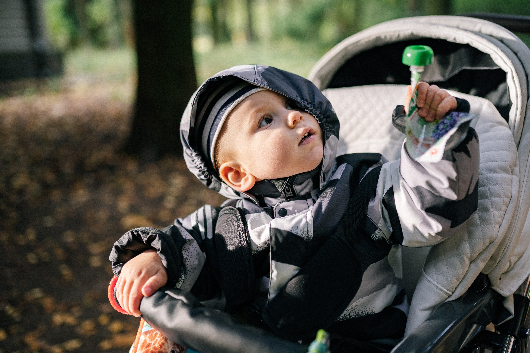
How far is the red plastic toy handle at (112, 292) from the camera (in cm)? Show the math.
Edge pixels: (114, 274), (126, 314)
Physical size ≈ 13.1 cm
Size in pixels = √((126 − 114)² + (314 − 274)²) = 42 px
Focal length ≈ 420 px
Depth = focal length × physical size / size in pixels = 420 × 13.1 / 42 = 131.0 cm
